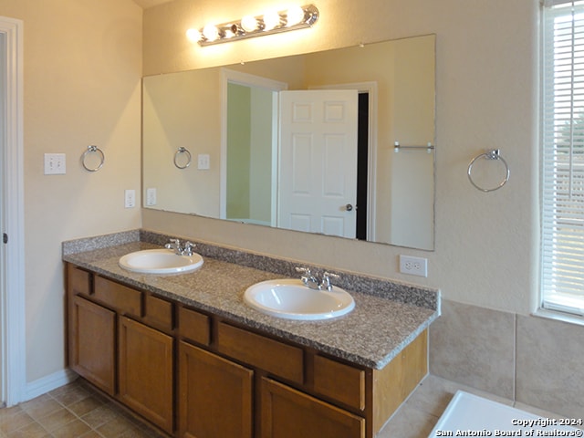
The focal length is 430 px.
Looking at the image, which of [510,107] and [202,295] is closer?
[510,107]

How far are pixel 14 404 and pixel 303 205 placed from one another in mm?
1953

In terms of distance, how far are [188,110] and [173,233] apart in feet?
2.53

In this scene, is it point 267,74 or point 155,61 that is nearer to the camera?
point 267,74

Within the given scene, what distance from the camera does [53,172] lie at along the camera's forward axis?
244 cm

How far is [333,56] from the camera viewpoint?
6.40 ft

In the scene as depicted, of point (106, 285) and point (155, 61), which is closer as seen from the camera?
point (106, 285)

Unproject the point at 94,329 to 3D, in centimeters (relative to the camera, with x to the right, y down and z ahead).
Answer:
(-108, 61, 236)

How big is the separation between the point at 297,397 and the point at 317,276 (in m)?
0.65

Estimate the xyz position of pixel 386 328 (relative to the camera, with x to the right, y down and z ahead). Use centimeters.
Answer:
(33, 38, 150)

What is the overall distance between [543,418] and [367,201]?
1.02 metres

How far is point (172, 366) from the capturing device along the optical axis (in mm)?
1925

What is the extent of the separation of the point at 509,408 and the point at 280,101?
1652 mm

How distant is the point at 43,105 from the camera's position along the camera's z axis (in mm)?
2377

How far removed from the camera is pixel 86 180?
2.60m

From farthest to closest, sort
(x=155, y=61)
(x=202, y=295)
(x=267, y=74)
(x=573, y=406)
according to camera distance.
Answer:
(x=155, y=61)
(x=267, y=74)
(x=202, y=295)
(x=573, y=406)

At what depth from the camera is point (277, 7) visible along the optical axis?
7.04ft

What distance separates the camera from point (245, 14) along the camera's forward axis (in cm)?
229

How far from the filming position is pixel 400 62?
5.76 feet

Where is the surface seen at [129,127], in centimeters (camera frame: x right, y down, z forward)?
(-106, -60, 280)

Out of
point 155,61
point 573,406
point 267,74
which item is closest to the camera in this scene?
point 573,406

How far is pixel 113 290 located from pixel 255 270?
2.37 feet

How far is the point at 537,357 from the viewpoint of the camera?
59.3 inches
